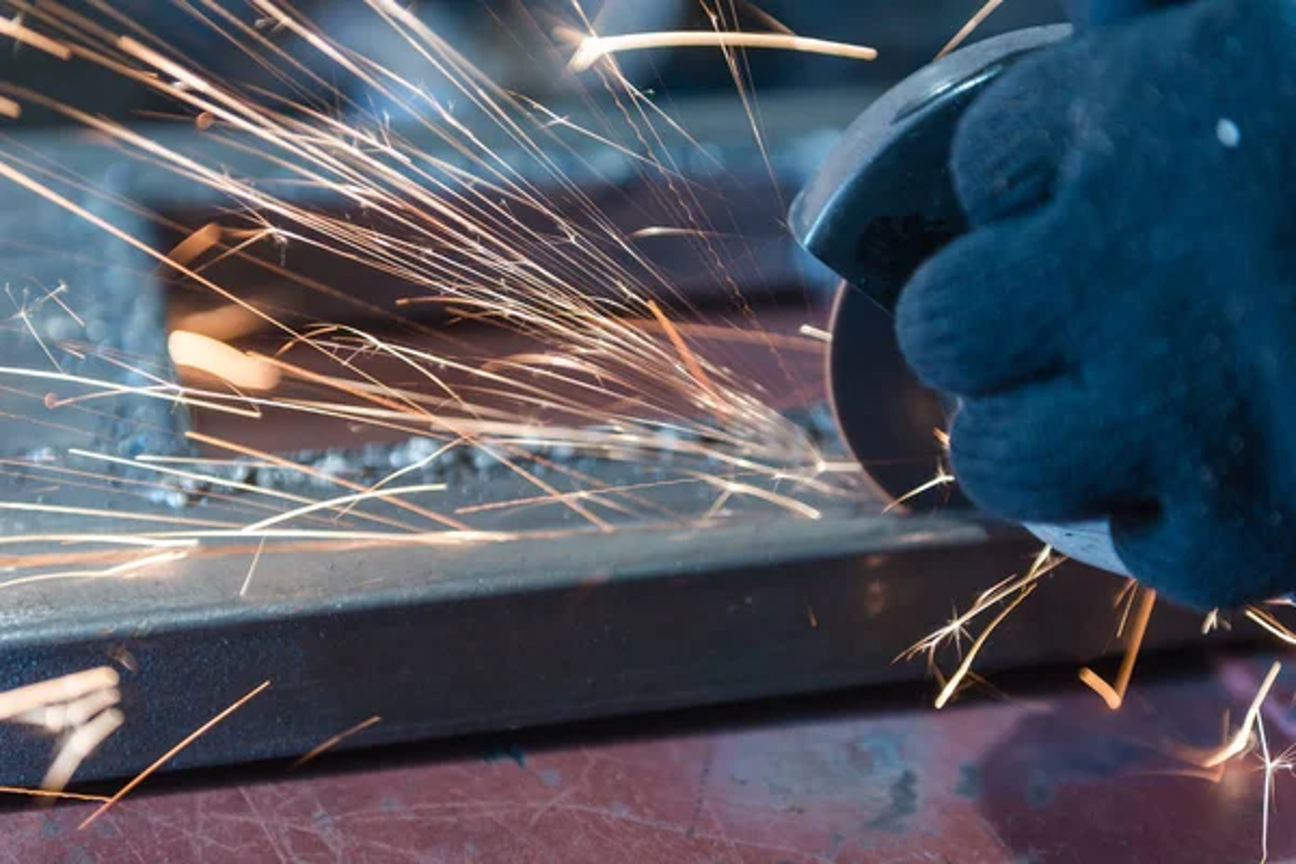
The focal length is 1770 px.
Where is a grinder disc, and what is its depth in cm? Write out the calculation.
Pixel: (884, 251)
Endpoints: (897, 87), (914, 489)
Size in pixels = sqrt((914 - 897)^2 + (489 - 87)^2) = 402 px
True size: about 9.5 cm
Depth = focal length * true size / size in pixels = 1770 * 9.5 / 402 = 41.8 cm
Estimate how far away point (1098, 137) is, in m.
0.354
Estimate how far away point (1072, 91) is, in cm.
35.9
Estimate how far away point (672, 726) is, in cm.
49.5
